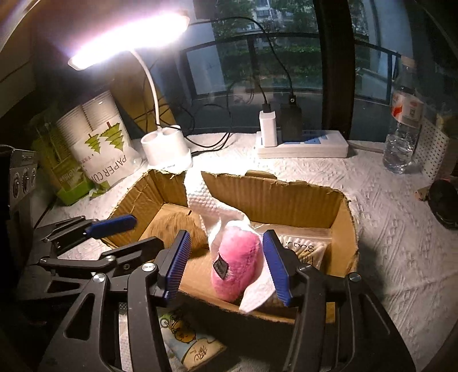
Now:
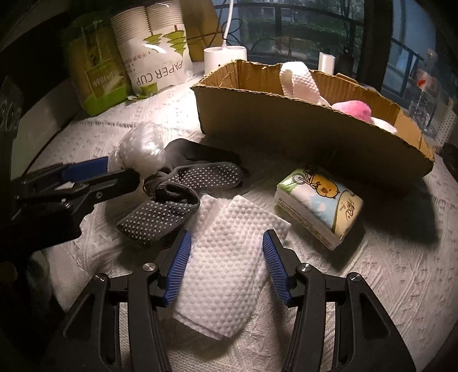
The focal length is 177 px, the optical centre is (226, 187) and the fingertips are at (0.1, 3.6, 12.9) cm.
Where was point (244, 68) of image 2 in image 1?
[158, 177]
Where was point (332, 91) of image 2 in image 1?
[244, 194]
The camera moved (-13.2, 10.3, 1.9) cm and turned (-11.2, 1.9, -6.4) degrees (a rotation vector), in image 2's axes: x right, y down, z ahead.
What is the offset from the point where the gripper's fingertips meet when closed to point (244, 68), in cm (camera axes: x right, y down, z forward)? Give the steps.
Match in image 1: (158, 177)
Lens distortion: too large to triangulate
Estimated depth: about 21.9 cm
Right of the camera: about 2.6 cm
Down from the camera: about -17.6 cm
Offset = (right, down, depth) - fingertips = (2.6, -17.6, 21.9) - (0.1, 3.6, 12.9) = (2.5, -21.2, 9.0) cm
Would closing now pinch that exact spot? no
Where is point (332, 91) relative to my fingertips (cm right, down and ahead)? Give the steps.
Match in image 1: (244, 194)
Lens distortion: too large to triangulate
Estimated depth: about 18.6 cm
Right of the camera: about 14.7 cm
Down from the camera: about -13.2 cm
Offset = (right, down, depth) - fingertips = (14.7, -13.2, 18.6) - (0.1, 3.6, 12.9) = (14.6, -16.8, 5.7) cm
Would closing now pinch that exact spot? no
